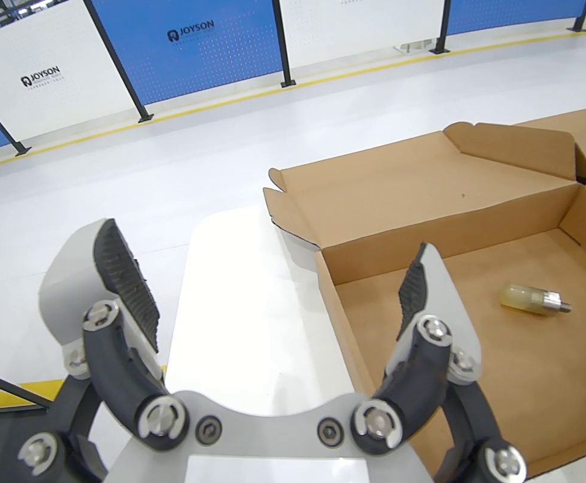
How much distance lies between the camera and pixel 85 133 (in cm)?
250.0

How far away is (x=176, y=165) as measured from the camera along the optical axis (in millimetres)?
1927

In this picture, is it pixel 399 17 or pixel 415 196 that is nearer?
pixel 415 196

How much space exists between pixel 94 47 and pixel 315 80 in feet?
6.43

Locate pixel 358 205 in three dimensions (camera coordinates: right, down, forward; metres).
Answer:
(0.083, -0.046, 0.375)

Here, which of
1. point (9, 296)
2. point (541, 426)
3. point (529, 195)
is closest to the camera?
point (541, 426)

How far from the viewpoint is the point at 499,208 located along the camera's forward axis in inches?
12.61

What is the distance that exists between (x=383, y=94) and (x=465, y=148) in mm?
2019

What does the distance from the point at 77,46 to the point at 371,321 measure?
318.1 centimetres

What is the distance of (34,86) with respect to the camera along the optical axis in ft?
7.30

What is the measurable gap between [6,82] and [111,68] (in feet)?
3.06

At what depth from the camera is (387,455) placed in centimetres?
6.0

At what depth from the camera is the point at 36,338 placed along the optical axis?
3.596ft

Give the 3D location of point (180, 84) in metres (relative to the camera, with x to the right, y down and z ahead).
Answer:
(-1.057, -1.491, 2.565)

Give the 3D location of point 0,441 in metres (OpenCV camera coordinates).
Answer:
(-0.757, 0.528, 0.637)

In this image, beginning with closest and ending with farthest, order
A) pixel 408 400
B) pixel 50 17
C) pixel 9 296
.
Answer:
pixel 408 400 → pixel 9 296 → pixel 50 17

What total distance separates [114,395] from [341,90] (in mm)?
2676

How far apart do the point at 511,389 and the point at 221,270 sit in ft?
1.05

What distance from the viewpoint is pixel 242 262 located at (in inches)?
15.14

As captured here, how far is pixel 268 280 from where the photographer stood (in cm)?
36.0

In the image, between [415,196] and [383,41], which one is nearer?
[415,196]

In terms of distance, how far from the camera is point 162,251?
4.563ft

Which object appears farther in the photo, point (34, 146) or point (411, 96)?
point (34, 146)
